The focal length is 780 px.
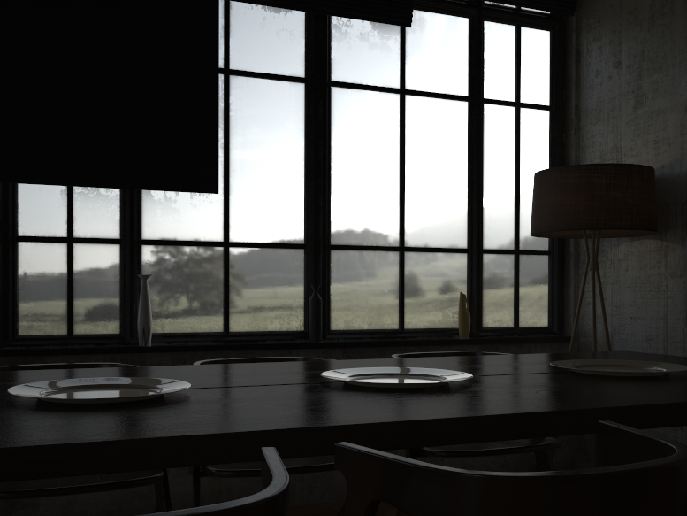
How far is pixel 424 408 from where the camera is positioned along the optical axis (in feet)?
6.85

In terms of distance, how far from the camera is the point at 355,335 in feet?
16.5

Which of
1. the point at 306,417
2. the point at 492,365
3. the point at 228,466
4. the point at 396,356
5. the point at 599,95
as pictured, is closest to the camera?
the point at 306,417

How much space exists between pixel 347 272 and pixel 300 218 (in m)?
0.47

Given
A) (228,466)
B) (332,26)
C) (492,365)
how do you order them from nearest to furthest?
(228,466)
(492,365)
(332,26)

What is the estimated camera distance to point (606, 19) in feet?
17.9

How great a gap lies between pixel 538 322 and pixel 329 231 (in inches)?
68.3

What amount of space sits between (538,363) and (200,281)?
2118 millimetres

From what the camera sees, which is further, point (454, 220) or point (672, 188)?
point (454, 220)

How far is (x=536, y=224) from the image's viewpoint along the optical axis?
191 inches

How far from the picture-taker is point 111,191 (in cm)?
447

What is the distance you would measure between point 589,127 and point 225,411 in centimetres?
430

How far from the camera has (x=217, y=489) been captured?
4541 millimetres

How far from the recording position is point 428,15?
534 cm

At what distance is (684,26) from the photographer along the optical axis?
4.84 metres

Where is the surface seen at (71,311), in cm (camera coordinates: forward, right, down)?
(435, -152, 30)

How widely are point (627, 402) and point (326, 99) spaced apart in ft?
10.6

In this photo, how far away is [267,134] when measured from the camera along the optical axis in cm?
486

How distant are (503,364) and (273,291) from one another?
184 centimetres

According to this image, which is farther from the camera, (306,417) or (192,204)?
(192,204)

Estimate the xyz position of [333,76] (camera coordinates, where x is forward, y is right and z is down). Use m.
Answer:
(5.05, -0.06, -1.15)

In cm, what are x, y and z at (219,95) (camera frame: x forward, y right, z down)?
(475, -74, -97)

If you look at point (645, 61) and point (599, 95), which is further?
point (599, 95)
